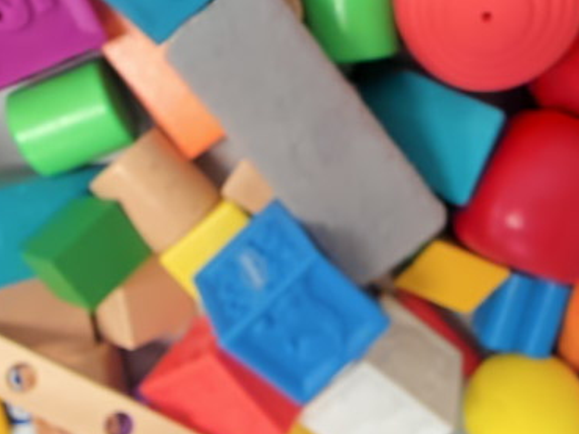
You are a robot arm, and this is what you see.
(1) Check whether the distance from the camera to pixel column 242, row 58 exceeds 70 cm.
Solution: No
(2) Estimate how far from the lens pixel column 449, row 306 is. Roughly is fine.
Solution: Roughly 38 cm.
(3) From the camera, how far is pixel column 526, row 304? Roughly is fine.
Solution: 38 cm, roughly.
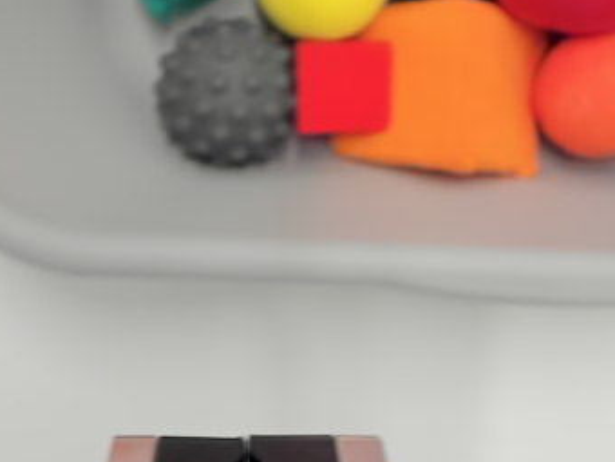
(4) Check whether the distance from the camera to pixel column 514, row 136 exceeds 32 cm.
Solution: Yes
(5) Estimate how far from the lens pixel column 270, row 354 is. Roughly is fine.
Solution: Roughly 50 cm.
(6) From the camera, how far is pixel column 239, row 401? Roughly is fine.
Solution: 51 cm, roughly.
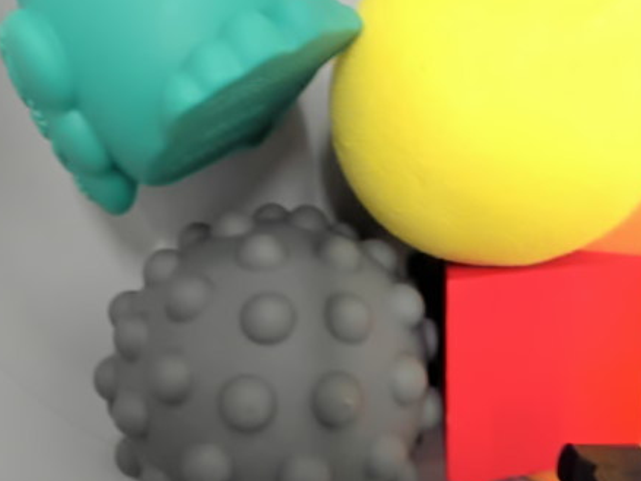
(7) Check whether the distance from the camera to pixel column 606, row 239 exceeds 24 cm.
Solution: No
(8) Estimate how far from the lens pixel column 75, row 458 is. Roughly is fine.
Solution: Roughly 15 cm.
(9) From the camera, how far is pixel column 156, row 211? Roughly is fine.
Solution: 17 cm, roughly.
